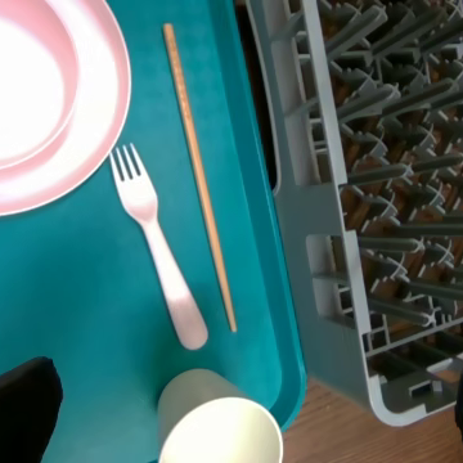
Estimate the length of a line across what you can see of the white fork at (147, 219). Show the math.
Physical size ≈ 15.8 cm
Opposite edges: (119, 149), (198, 347)
Apparent size = √((198 - 119)² + (347 - 149)²) = 213 px
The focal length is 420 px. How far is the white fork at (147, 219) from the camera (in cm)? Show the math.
Depth = focal length · physical size / apparent size = 420 · 15.8 / 213 = 31.2 cm
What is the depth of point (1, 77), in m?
0.272
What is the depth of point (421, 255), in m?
0.381
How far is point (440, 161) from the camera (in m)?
0.373
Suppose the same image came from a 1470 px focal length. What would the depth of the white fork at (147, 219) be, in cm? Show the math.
Depth = focal length · physical size / apparent size = 1470 · 15.8 / 213 = 109.0 cm
